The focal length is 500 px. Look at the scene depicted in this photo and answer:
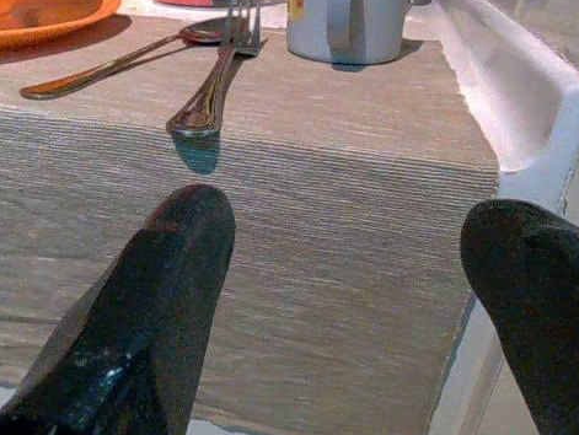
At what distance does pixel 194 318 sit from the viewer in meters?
0.078

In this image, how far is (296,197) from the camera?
0.687 ft

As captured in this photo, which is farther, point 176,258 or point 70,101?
point 70,101

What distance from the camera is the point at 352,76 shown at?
283 mm

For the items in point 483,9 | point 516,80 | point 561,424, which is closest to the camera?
point 561,424

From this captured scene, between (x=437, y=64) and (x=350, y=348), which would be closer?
(x=350, y=348)

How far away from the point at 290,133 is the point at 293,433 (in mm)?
191

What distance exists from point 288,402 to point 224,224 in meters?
0.216

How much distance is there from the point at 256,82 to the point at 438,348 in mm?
163

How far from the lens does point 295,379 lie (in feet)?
0.910

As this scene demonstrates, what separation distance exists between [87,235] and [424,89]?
0.619 feet

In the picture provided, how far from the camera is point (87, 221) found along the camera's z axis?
0.241 meters

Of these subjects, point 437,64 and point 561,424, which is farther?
point 437,64

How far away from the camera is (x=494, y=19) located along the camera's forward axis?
302 millimetres

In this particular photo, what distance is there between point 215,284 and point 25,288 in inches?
8.95

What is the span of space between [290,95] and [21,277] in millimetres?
171

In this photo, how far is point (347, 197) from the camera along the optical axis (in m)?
0.204

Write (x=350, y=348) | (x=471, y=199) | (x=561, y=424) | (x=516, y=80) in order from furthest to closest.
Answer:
(x=350, y=348) → (x=516, y=80) → (x=471, y=199) → (x=561, y=424)

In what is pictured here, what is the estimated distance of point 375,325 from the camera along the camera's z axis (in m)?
0.241

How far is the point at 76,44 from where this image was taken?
0.319 m

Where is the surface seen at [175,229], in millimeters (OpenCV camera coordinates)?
(-18, 2, 81)

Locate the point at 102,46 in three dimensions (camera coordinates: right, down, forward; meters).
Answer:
(-0.118, -0.108, 0.318)

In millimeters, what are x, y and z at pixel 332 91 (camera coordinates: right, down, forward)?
(23, -66, 258)
